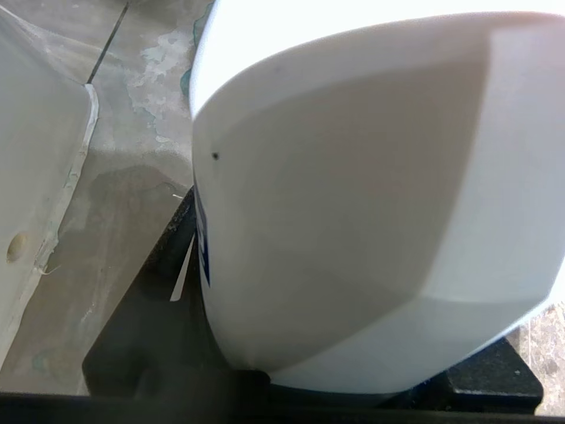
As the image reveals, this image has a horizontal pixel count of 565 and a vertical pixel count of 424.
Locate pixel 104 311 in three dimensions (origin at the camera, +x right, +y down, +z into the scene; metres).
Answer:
(-0.118, 0.066, 0.245)

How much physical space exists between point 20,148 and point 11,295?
9.2 centimetres

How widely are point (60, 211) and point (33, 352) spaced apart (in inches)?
3.68

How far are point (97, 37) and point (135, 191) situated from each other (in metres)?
0.133

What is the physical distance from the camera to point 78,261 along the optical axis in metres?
0.251

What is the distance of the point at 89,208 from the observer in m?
0.262

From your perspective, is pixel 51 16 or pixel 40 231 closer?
pixel 40 231

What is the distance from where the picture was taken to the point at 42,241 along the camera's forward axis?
9.68 inches

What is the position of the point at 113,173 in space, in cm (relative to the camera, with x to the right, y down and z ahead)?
(-12.5, -2.8, 27.2)

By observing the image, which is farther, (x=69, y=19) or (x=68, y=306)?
(x=69, y=19)

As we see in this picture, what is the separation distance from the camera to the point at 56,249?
249mm

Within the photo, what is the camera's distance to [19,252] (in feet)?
0.750

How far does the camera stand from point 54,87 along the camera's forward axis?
239 millimetres

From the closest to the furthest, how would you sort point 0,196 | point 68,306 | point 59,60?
1. point 0,196
2. point 68,306
3. point 59,60

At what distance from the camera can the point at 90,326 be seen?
9.44 inches

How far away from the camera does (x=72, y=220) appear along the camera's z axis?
0.844 feet

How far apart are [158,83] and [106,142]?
0.209 ft
